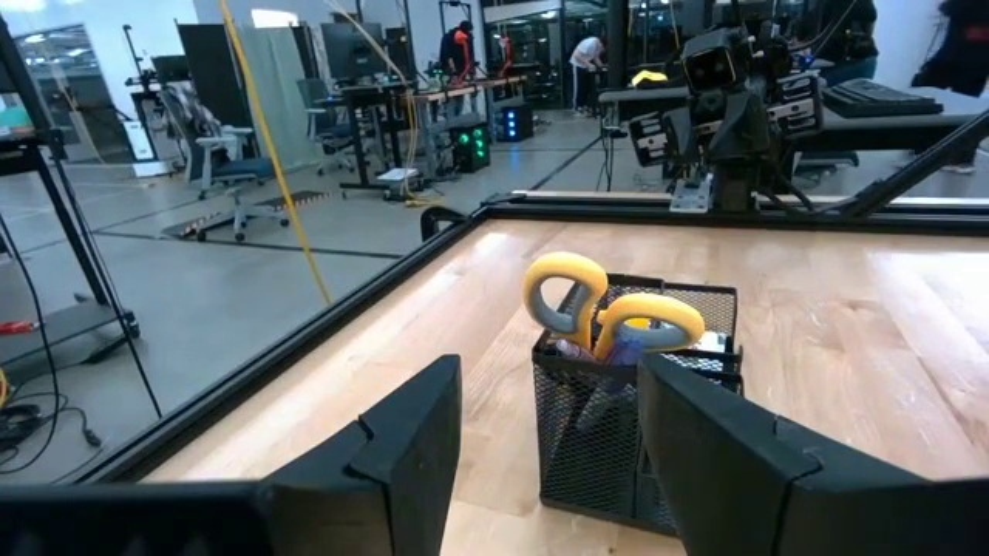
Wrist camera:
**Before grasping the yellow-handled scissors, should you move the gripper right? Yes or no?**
Yes.

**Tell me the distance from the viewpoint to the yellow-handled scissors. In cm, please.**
20.0cm or so.

